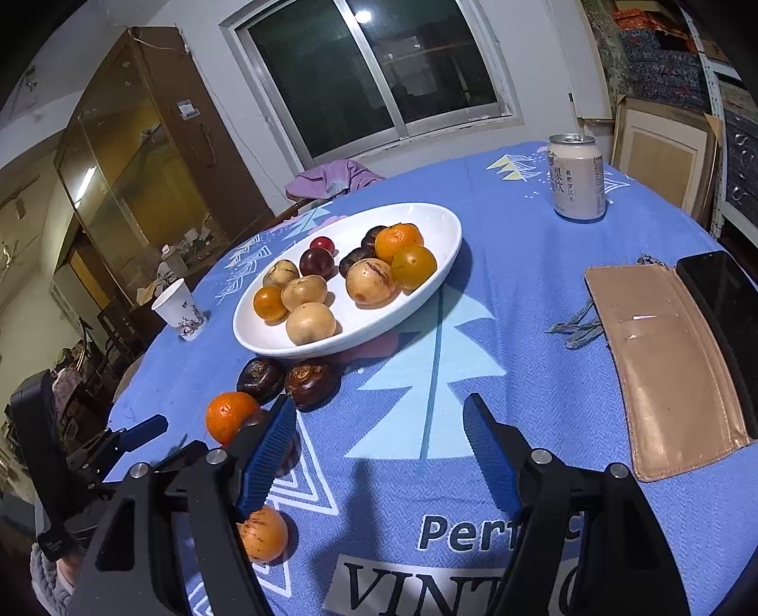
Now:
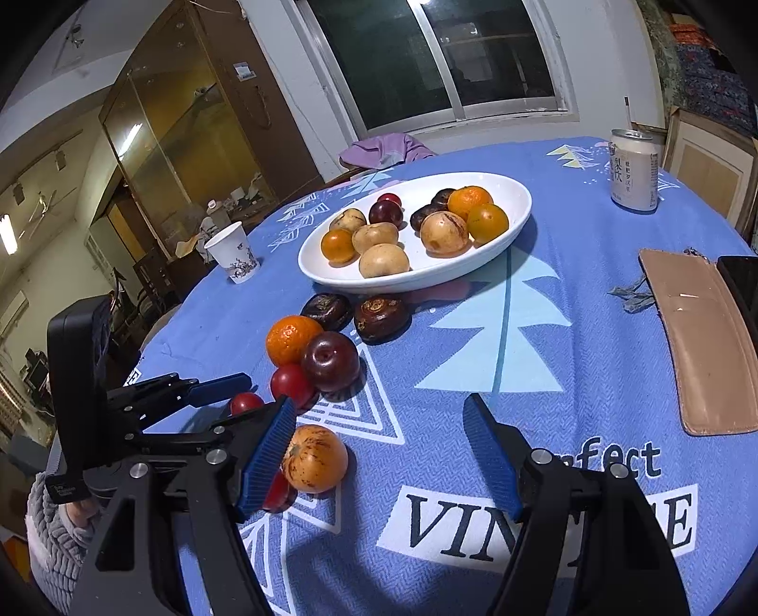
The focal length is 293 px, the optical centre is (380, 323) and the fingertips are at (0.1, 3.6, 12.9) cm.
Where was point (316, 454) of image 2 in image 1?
[255, 532]
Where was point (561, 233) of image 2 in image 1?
[499, 260]
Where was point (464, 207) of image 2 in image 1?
[390, 250]
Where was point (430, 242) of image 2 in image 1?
[356, 295]
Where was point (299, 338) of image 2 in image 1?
[233, 420]
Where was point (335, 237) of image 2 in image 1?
[265, 295]
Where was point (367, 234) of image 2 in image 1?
[294, 291]
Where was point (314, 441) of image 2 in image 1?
[251, 520]
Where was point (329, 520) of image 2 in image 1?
[281, 584]
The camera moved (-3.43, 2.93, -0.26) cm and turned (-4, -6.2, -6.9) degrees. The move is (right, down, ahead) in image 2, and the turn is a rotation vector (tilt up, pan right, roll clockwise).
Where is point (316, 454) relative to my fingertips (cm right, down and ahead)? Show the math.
Same point in image 1: (255, 532)
Lens distortion: too large to triangulate
Depth by eye ≈ 13.2 cm
Right of the camera ≈ -3.2 cm
Down from the camera ≈ 6.5 cm
From the fingertips = (right, down, depth) - fingertips = (-3.2, 6.5, 13.2) - (0.1, 3.6, 12.9) = (-3.3, 2.9, 0.3) cm
Would the fingertips close on that exact spot? no
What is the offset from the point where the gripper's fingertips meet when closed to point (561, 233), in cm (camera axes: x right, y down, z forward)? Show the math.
Same point in image 1: (499, 260)
Lens distortion: too large to triangulate
Depth by eye ≈ 23.5 cm
Right of the camera ≈ 17.6 cm
Down from the camera ≈ -8.7 cm
From the fingertips = (right, down, depth) - fingertips = (17.6, -8.7, 23.5) - (0.1, 3.6, 12.9) = (17.5, -12.3, 10.6) cm
Would the fingertips close on that exact spot? no
